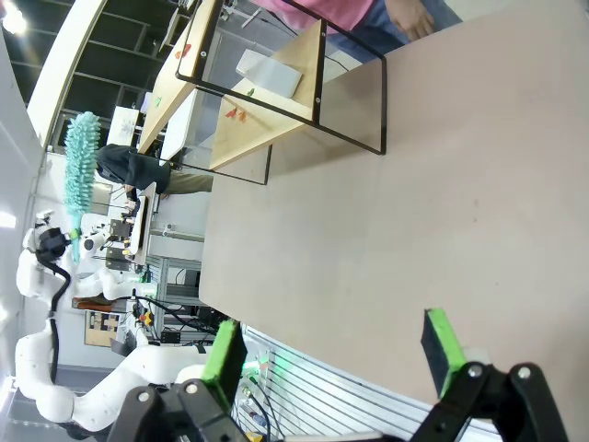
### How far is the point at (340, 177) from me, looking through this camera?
0.631 meters.

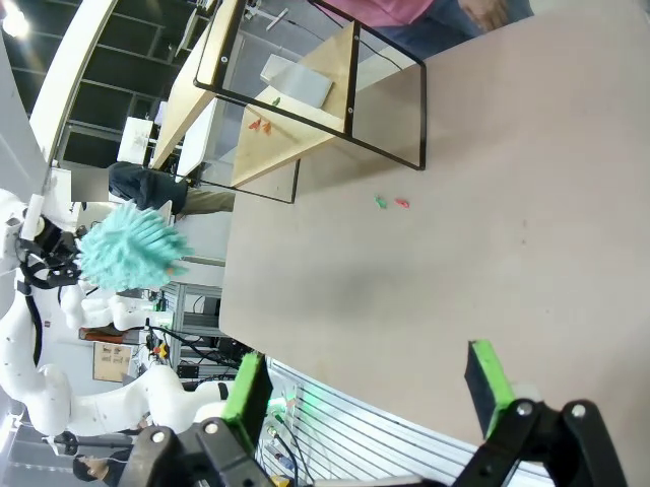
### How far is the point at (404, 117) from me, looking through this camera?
0.597 meters.

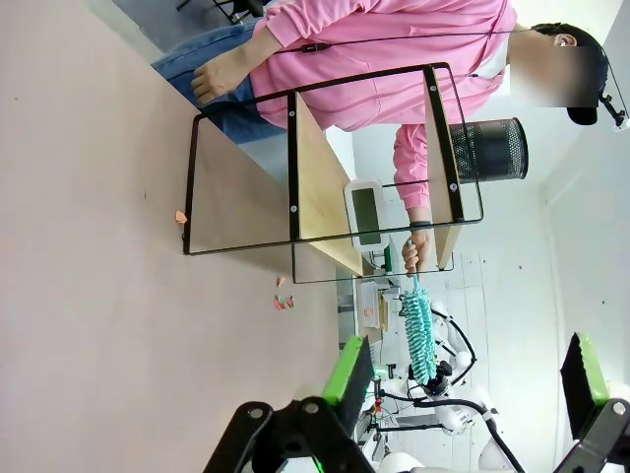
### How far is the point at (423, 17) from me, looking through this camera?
0.581 meters.

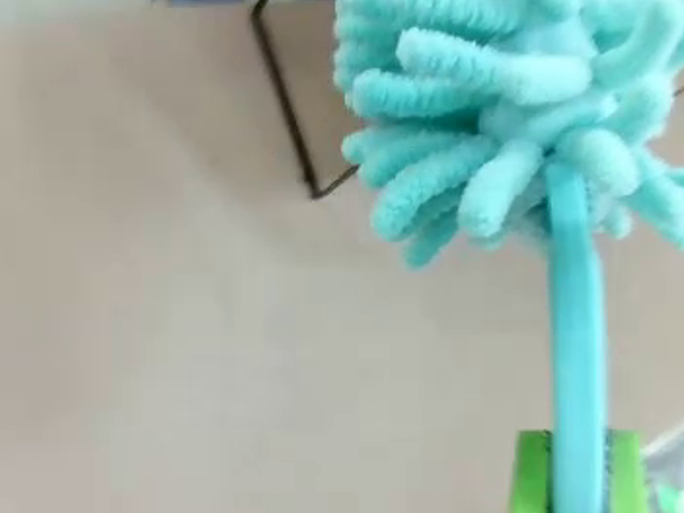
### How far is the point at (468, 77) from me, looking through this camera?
0.127 meters.

